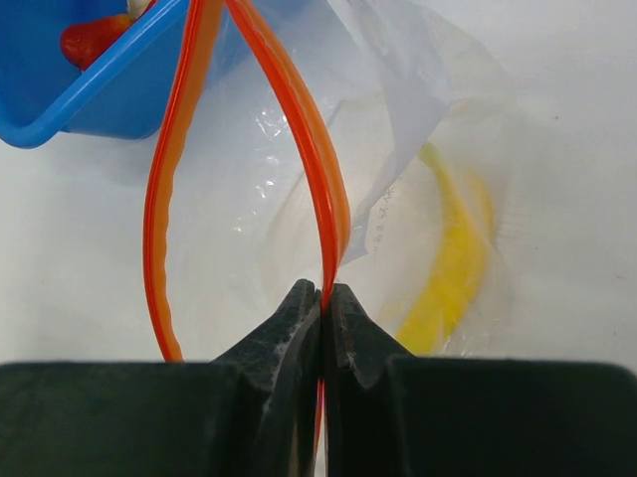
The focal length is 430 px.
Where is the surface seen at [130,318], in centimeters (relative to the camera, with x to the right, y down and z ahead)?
(-19.4, 8.3, 44.7)

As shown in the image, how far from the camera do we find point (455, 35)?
349 mm

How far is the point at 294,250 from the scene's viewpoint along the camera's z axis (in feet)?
1.27

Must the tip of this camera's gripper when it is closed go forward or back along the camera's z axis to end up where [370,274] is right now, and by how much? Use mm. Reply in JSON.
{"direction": "forward", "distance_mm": 215}

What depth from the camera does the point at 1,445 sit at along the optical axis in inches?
1.21

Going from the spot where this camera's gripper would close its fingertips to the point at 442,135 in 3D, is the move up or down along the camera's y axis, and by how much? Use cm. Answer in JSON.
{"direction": "up", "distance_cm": 10.1}

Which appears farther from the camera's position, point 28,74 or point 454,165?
point 28,74

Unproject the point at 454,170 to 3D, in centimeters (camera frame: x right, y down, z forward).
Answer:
(10.9, -5.5, 34.1)

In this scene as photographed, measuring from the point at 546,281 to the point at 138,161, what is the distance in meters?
0.40

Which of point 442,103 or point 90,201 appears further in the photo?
point 90,201

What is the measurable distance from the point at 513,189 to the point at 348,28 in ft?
0.65

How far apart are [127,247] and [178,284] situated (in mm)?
72

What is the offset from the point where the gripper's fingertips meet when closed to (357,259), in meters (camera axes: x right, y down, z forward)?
(0.033, 0.001, 0.220)

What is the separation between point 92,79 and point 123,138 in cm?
11.8

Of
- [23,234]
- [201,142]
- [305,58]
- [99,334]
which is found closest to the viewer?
[305,58]

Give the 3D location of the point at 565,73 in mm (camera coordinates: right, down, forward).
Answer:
(190, -127, 321)

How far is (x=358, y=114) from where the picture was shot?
0.37 m

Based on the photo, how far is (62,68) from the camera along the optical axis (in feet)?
1.43

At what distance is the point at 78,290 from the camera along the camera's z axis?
1.549 feet

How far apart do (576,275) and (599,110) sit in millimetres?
125

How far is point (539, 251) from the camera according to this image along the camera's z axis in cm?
32.2

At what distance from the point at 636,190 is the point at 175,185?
0.40 m

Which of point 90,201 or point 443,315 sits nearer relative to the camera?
point 443,315

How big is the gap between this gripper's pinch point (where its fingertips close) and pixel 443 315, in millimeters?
219

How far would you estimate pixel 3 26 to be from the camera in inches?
15.70

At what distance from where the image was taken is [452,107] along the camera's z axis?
34.4 centimetres

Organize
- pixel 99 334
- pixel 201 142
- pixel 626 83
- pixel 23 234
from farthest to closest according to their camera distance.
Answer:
pixel 23 234 → pixel 99 334 → pixel 201 142 → pixel 626 83
